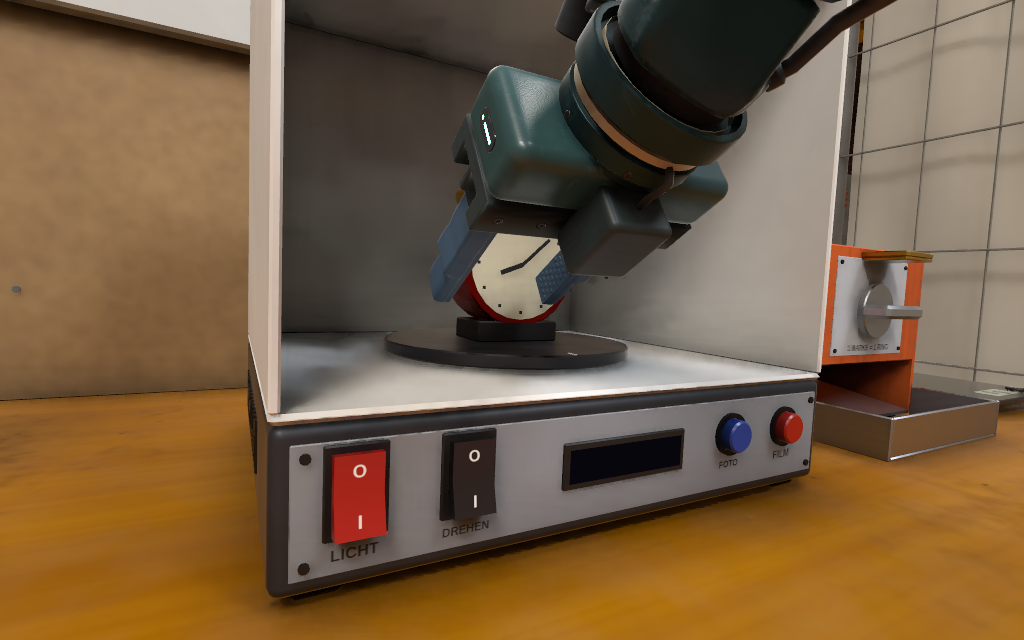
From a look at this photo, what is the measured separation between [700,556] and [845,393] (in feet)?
1.446

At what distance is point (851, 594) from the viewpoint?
0.697 ft

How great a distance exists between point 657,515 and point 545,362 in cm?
10.3

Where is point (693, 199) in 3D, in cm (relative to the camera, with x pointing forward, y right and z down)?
(22.4, 7.9, -5.3)

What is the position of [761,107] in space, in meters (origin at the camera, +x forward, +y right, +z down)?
(0.361, 0.176, -0.150)

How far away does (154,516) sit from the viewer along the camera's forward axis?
0.255 metres

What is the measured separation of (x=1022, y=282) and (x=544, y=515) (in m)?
1.062

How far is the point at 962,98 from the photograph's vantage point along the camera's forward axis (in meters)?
0.928

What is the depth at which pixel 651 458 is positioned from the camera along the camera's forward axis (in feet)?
0.845

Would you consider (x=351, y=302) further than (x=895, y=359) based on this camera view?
No

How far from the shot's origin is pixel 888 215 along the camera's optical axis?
40.94 inches

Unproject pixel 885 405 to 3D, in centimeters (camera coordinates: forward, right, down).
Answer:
(54.3, 39.6, 9.1)

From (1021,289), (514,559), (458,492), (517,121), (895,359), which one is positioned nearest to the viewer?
(517,121)

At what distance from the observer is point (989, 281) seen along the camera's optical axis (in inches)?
35.30

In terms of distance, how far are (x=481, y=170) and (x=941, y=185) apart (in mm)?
1127

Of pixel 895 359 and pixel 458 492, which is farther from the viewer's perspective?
pixel 895 359

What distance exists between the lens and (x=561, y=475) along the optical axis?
0.234 metres

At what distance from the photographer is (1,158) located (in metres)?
0.443

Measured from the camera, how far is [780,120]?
34.8 cm

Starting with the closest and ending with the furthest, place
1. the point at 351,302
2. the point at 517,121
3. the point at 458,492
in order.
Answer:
the point at 517,121 < the point at 458,492 < the point at 351,302

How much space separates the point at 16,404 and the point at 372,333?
1.034 feet

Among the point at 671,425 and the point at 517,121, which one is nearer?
the point at 517,121

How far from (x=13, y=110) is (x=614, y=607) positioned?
0.608 metres
